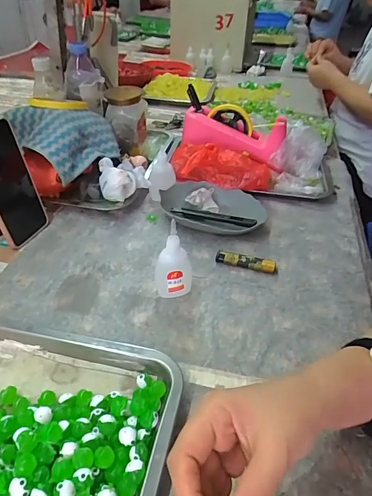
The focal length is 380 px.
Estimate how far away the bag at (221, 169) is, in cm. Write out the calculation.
Edge pixels: (171, 159), (271, 174)
Real size ~ 17.4 cm
Size in the image = sqrt((271 - 171)**2 + (174 - 159)**2) = 101 px
Depth = focal length * real size / size in the image = 380 * 17.4 / 101 = 65.5 cm
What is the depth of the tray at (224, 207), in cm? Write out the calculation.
Edge pixels: (160, 193), (267, 217)
Real size ~ 17.6 cm
Size in the image = sqrt((267 - 160)**2 + (217 - 193)**2) = 110 px
Depth = focal length * real size / size in the image = 380 * 17.6 / 110 = 60.8 cm
